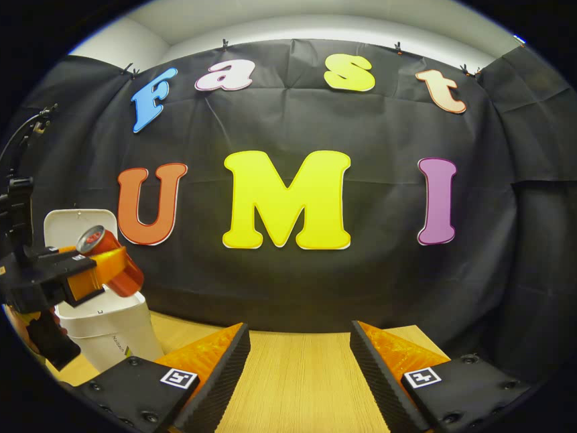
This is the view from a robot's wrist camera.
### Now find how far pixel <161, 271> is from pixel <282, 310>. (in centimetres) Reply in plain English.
44.5 centimetres

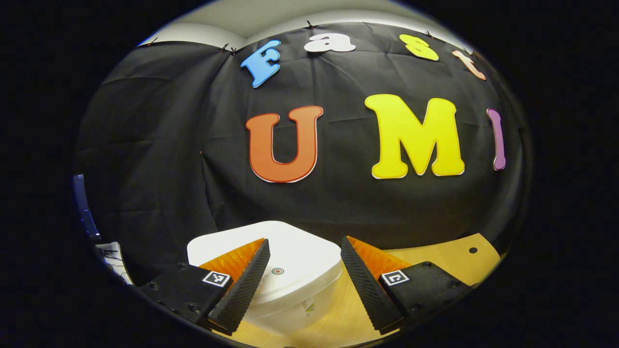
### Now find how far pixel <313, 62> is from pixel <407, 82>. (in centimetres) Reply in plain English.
37.8 centimetres

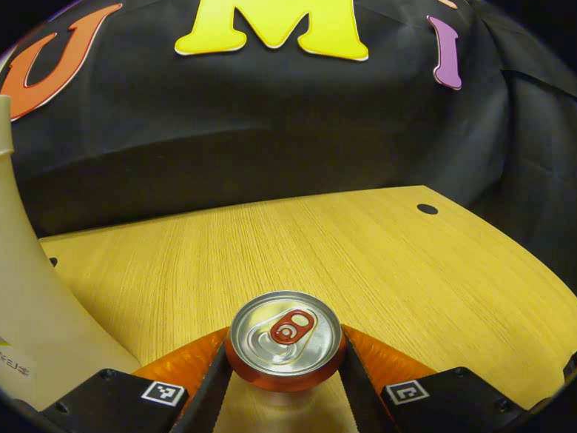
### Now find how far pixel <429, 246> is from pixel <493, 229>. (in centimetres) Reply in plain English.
24.5 centimetres

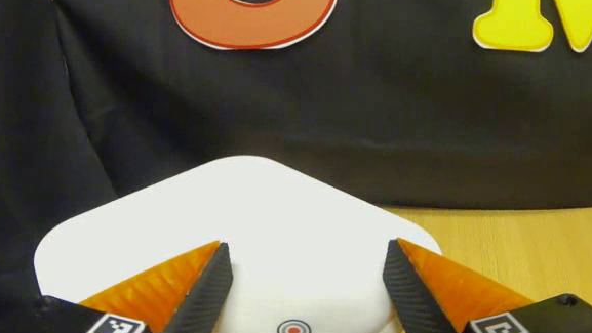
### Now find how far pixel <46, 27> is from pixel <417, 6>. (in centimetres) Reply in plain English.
62.7 centimetres

